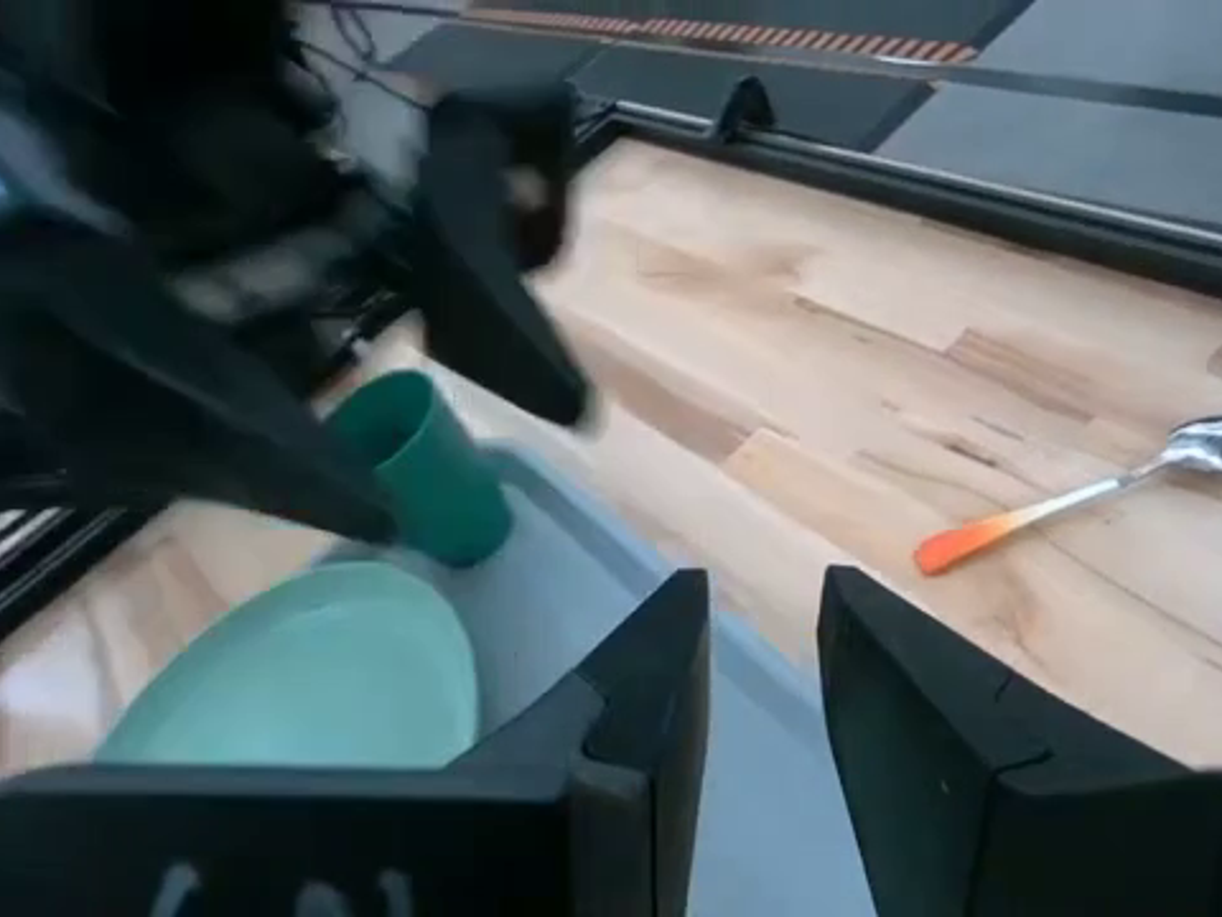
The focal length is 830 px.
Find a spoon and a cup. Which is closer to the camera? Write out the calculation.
Spoon: pixel (1218, 444), depth ≈ 36.9 cm
Cup: pixel (390, 419), depth ≈ 48.1 cm
Compare the depths: 36.9 < 48.1
Answer: spoon
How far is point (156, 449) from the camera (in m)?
0.157
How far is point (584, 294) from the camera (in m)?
0.655
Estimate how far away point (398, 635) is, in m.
0.472
